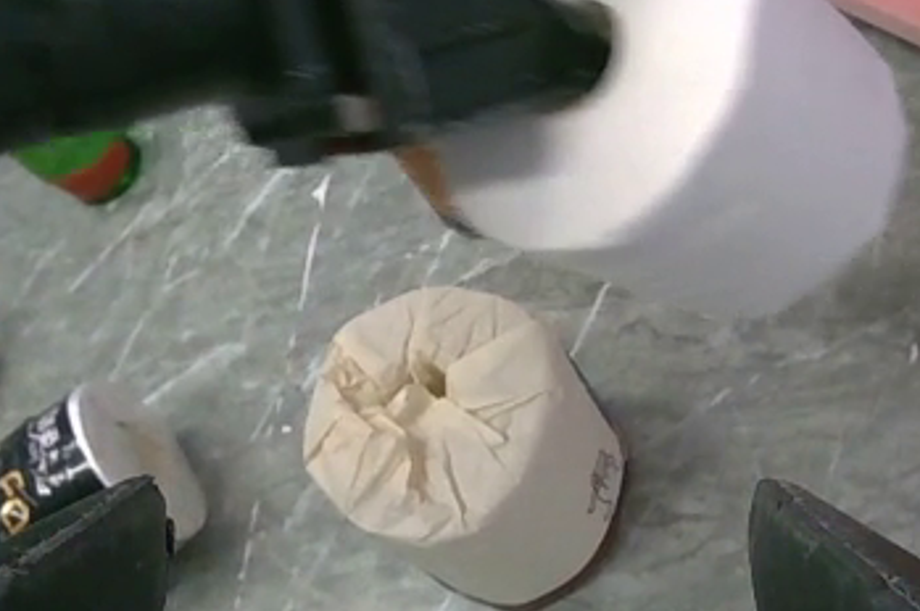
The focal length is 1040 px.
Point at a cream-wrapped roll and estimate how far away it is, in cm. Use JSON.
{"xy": [457, 438], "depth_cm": 39.8}
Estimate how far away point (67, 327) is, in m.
0.691
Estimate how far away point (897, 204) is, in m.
0.496
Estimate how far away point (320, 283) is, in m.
0.618
